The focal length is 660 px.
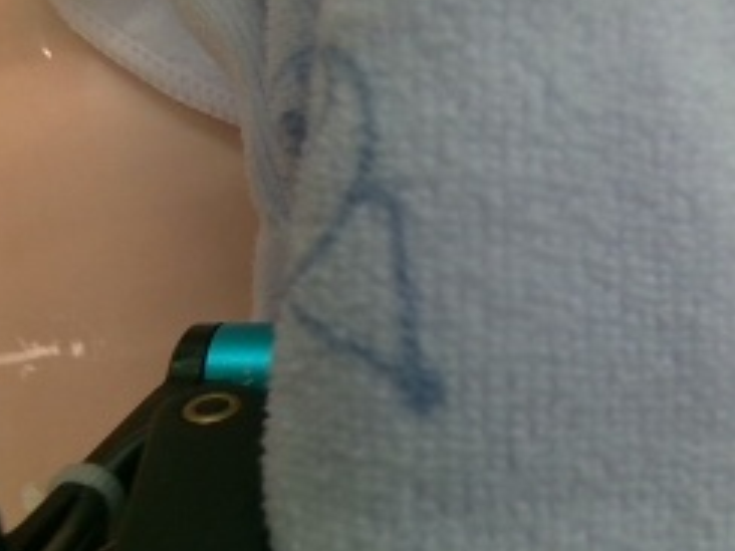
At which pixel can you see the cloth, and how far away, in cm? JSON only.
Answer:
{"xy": [558, 203], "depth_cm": 5.1}

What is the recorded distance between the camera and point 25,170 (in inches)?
5.85

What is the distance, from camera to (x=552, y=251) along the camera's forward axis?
0.051 meters

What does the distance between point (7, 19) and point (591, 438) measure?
0.527 ft

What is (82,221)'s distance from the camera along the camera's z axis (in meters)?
0.145

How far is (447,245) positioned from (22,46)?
0.141m

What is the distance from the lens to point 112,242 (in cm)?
14.4

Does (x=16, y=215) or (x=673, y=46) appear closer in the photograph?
(x=673, y=46)

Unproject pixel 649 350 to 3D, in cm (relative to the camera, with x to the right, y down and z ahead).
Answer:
(2.3, 0.6, 5.1)

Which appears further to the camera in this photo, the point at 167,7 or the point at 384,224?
the point at 167,7

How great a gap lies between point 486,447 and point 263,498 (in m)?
0.025

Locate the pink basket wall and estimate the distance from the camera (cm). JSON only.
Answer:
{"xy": [34, 281], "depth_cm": 14.3}

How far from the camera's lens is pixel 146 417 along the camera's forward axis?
8.5 cm

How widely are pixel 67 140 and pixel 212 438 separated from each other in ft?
0.325

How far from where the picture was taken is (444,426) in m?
0.053

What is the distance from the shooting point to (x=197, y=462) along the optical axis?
7.2 cm

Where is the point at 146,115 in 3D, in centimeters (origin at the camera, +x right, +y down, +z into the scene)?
(-4.8, -3.5, 14.9)

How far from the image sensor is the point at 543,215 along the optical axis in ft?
0.167
